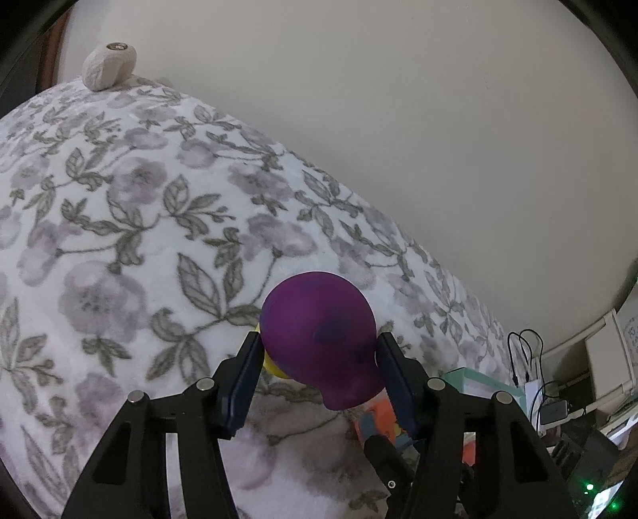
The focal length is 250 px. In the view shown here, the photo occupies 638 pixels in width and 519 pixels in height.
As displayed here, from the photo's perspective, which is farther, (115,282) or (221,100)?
(221,100)

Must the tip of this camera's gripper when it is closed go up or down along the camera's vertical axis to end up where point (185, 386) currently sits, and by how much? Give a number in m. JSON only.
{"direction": "down", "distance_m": 0.034}

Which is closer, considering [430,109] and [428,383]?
[428,383]

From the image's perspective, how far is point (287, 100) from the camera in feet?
0.98

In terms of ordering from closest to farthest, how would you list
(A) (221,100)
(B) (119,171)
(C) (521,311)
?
1. (B) (119,171)
2. (A) (221,100)
3. (C) (521,311)

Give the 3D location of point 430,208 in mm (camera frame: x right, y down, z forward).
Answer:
(173, -102, 340)

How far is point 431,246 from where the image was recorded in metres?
0.38

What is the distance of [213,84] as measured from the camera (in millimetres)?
301

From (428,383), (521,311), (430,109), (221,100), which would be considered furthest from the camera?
(521,311)

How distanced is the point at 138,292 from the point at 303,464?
161 millimetres

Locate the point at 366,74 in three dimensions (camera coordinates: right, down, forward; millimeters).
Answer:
(65, -269, 245)

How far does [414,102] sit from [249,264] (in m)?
0.29

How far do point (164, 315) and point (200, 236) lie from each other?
0.07 m

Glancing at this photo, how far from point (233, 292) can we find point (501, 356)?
0.44 meters

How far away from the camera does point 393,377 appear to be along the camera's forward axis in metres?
0.08

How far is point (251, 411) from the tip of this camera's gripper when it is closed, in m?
0.07

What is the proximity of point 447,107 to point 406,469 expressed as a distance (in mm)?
382

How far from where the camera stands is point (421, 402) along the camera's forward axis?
6.4 centimetres

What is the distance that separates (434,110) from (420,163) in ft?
0.28

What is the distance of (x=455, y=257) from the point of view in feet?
1.23

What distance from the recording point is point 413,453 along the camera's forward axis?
0.543 ft

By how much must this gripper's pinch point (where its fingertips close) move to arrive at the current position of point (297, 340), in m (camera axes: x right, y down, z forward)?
(-0.008, -0.008, -0.033)

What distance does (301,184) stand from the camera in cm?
28.4

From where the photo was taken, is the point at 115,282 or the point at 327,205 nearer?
the point at 115,282

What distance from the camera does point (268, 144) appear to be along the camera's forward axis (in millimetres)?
301

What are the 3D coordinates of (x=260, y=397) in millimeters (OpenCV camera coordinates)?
(-37, 80, 143)

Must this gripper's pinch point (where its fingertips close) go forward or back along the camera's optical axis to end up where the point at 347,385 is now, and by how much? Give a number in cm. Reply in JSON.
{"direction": "back", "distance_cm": 3.0}
